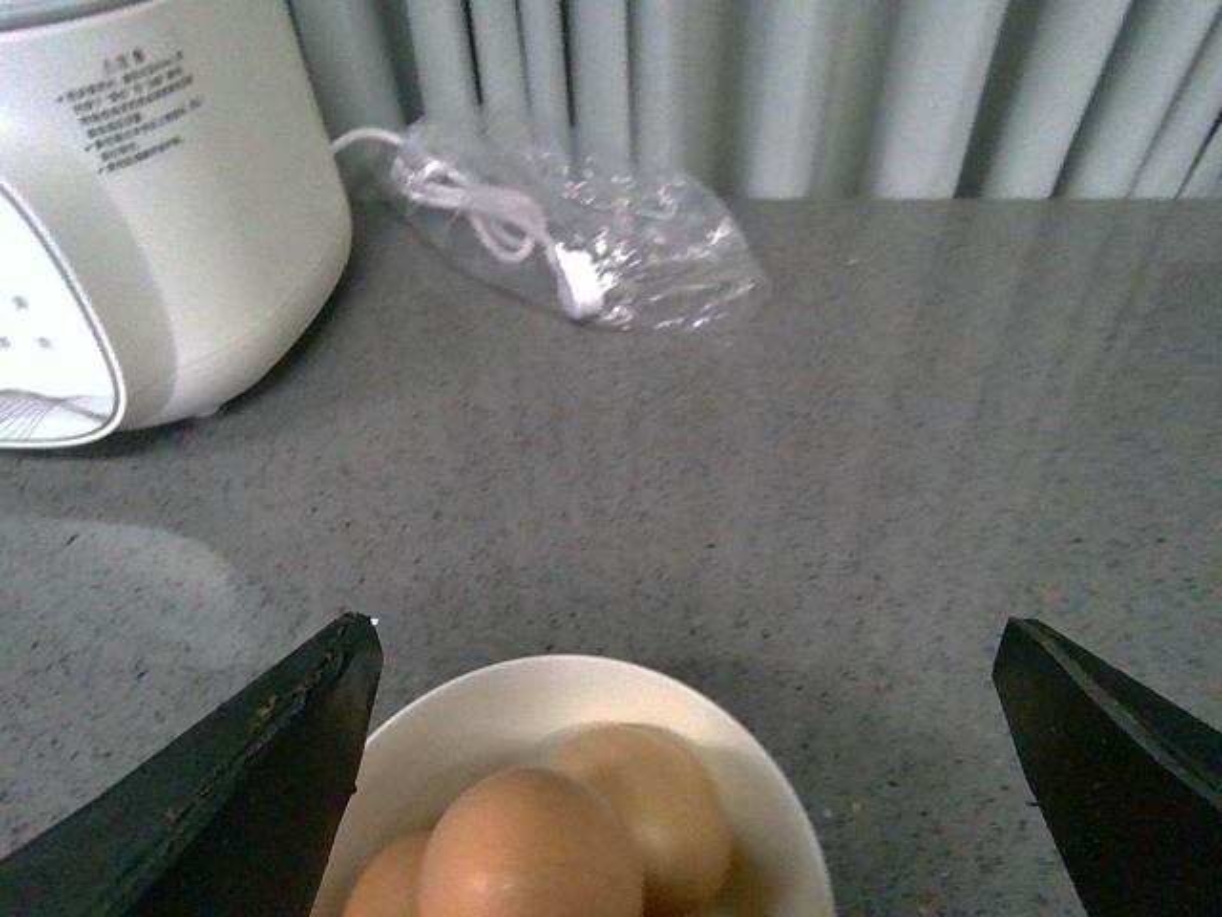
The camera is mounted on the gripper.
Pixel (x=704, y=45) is 93 millimeters above the countertop.
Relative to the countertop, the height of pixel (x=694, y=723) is 46 millimeters.
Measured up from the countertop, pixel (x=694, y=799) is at 40 millimeters.
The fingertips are 135 millimeters off the countertop.
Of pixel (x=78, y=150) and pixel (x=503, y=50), pixel (x=503, y=50) is lower.
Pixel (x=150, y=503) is 0 millimeters above the countertop.
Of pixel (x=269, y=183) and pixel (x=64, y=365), pixel (x=269, y=183) is higher.
